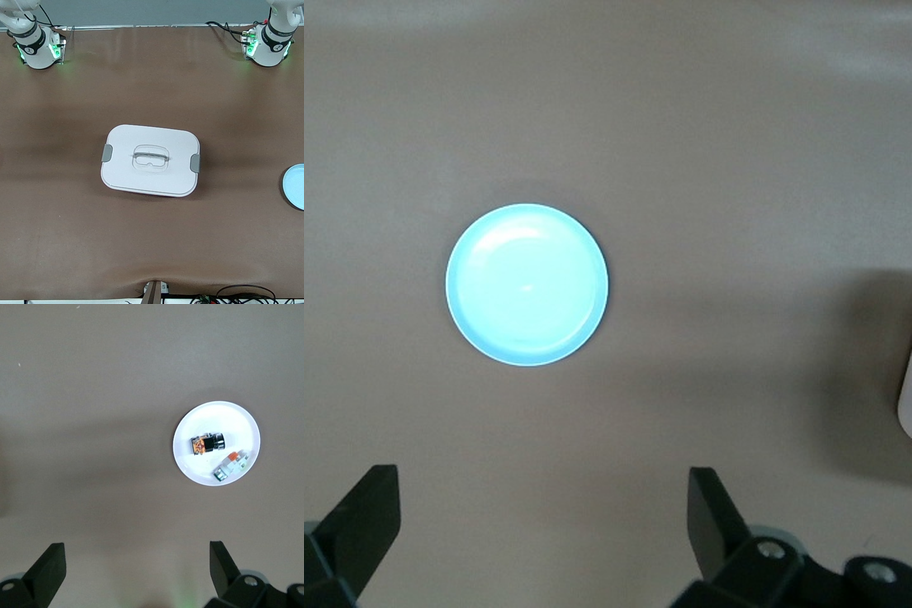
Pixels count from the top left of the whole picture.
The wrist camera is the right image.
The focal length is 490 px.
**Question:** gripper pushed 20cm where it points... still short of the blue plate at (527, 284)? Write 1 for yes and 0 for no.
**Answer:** 1

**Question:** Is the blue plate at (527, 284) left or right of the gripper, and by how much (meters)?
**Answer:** left 0.045m

